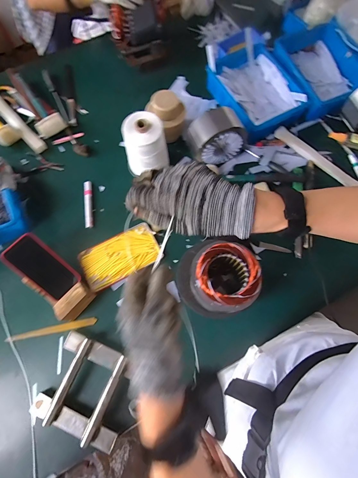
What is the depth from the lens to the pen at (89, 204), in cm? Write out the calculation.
Edge pixels: (87, 181), (89, 228)
Actual size parallel to the image plane ≈ 13.3 cm
Apparent size = √((89 - 87)² + (228 - 181)²) = 47 px
Focal length ≈ 250 px
Depth = focal length · actual size / apparent size = 250 · 13.3 / 47 = 70.7 cm
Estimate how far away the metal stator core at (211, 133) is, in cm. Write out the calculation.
Edge pixels: (190, 151), (242, 124)
Actual size parallel to the image plane ≈ 16.4 cm
Apparent size = √((242 - 190)² + (151 - 124)²) = 59 px
Depth = focal length · actual size / apparent size = 250 · 16.4 / 59 = 69.5 cm
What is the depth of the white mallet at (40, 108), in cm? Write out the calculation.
Edge pixels: (10, 69), (52, 136)
Actual size parallel to the image plane ≈ 25.4 cm
Apparent size = √((52 - 10)² + (136 - 69)²) = 79 px
Depth = focal length · actual size / apparent size = 250 · 25.4 / 79 = 80.4 cm
